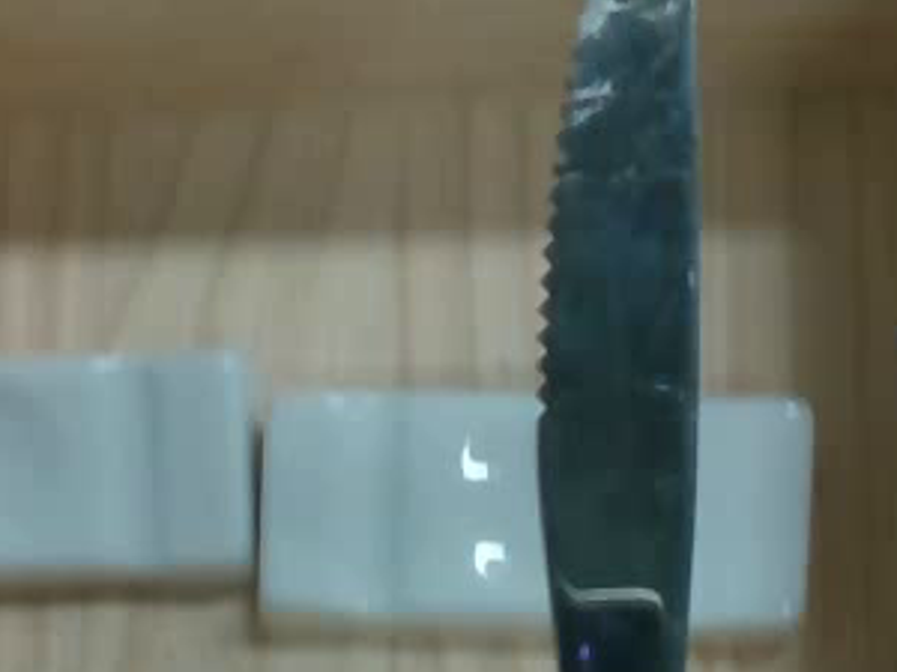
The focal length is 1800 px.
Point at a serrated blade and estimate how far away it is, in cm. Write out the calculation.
Position in the image: (623, 255)
Endpoints: (546, 399), (696, 404)
Size in pixels = sqrt((696 - 546)^2 + (404 - 399)^2) = 150 px
True size ≈ 1.4 cm
Distance = focal length * true size / size in pixels = 1800 * 1.4 / 150 = 16.8 cm
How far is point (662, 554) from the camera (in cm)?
17.1
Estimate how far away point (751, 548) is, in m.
0.35
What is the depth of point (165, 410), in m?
0.36
